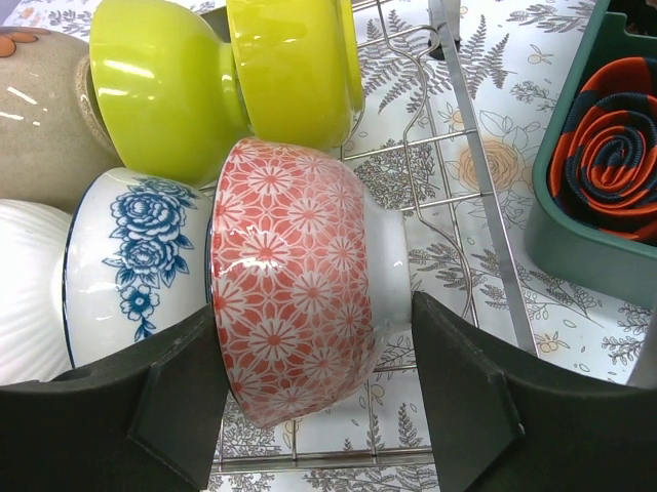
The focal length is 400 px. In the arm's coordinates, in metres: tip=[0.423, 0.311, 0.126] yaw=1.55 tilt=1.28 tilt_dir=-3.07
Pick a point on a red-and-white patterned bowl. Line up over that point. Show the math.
Red-and-white patterned bowl: at (306, 322)
Spot straight below the gripper: (325, 302)
Gap right in the picture ~ 0.003 m
Gap up in the picture ~ -0.014 m
Picture right, in the arm's axes = (cos(yaw), sin(yaw)) = (cos(1.55), sin(1.55)) = (0.021, 1.000)
Picture up, in the arm's axes = (-sin(yaw), cos(yaw)) = (-1.000, 0.021)
Move = gap right * picture right + gap up * picture up = 0.003 * (0.021, 1.000) + (-0.014) * (-1.000, 0.021) = (0.014, 0.003) m
New position = tip + move = (0.423, 0.311) + (0.014, 0.003) = (0.437, 0.314) m
Length of the move = sqrt(0.014**2 + 0.003**2) = 0.014 m
Lined up already (within 0.02 m)? 0.014 < 0.02, so yes
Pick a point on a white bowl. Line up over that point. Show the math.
White bowl: at (136, 276)
Spot straight below the gripper: (325, 302)
Gap right in the picture ~ -0.063 m
Gap up in the picture ~ 0.007 m
Picture right, in the arm's axes = (cos(yaw), sin(yaw)) = (cos(1.55), sin(1.55)) = (0.021, 1.000)
Picture up, in the arm's axes = (-sin(yaw), cos(yaw)) = (-1.000, 0.021)
Move = gap right * picture right + gap up * picture up = -0.063 * (0.021, 1.000) + 0.007 * (-1.000, 0.021) = (-0.008, -0.063) m
New position = tip + move = (0.423, 0.311) + (-0.008, -0.063) = (0.415, 0.248) m
Length of the move = sqrt((-0.008)**2 + (-0.063)**2) = 0.064 m
Lined up already (within 0.02 m)? 0.064 >= 0.02, so no
